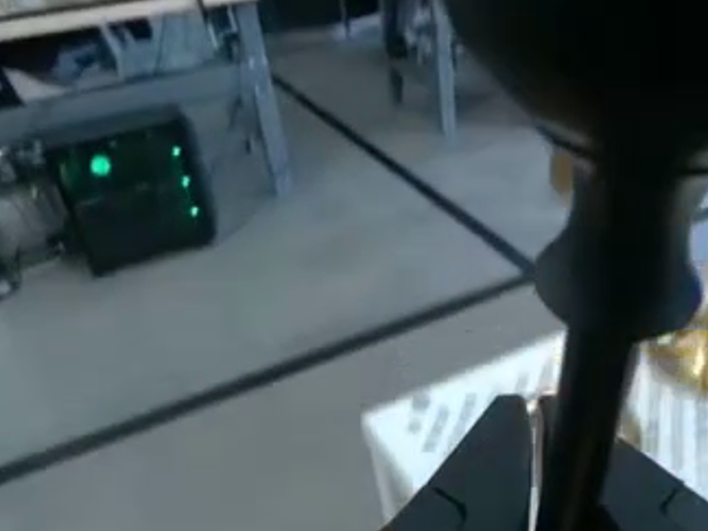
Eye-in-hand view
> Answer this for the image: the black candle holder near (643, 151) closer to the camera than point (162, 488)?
yes
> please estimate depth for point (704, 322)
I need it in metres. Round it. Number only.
0.36
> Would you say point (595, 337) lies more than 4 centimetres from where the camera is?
yes
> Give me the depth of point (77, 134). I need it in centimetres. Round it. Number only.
276
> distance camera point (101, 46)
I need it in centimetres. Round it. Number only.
316
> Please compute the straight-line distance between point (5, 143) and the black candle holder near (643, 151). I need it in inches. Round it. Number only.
117
